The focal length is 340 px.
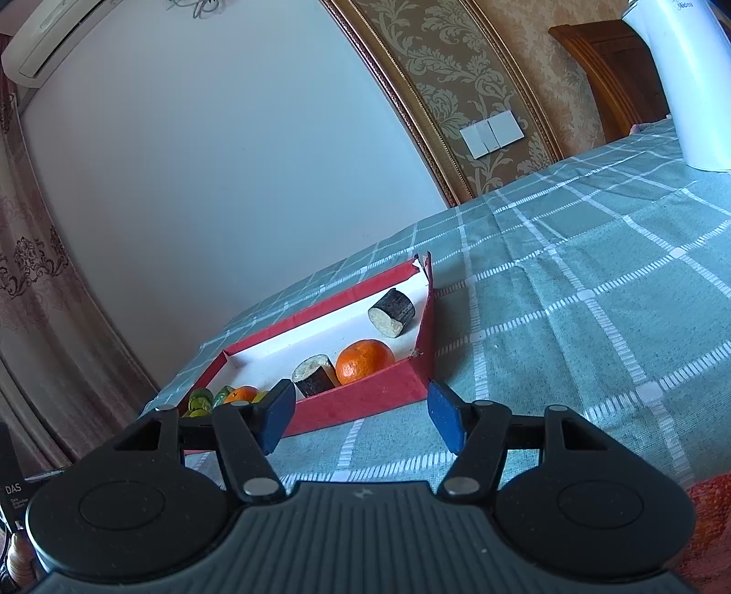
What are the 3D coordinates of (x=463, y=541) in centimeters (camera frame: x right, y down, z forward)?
(1.5, 3.6, 4.2)

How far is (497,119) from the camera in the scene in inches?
31.18

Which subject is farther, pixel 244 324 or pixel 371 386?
pixel 244 324

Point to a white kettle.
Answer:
[685,86]

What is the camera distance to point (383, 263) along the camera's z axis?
566mm

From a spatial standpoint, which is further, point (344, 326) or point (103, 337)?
point (103, 337)

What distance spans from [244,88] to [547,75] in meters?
0.940

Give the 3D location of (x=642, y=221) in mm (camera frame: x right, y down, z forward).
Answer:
(268, -80, 239)

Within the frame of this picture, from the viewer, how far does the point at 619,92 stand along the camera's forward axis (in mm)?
663

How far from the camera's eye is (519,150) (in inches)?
32.37

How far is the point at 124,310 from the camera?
105.3 cm

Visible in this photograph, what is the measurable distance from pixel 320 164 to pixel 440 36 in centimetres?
52.0

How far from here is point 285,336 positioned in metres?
0.442

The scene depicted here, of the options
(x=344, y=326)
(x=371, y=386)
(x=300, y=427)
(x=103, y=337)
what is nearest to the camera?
(x=371, y=386)

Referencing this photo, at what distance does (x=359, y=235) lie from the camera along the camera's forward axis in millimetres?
967

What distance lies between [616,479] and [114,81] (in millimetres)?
1486

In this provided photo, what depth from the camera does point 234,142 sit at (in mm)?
886
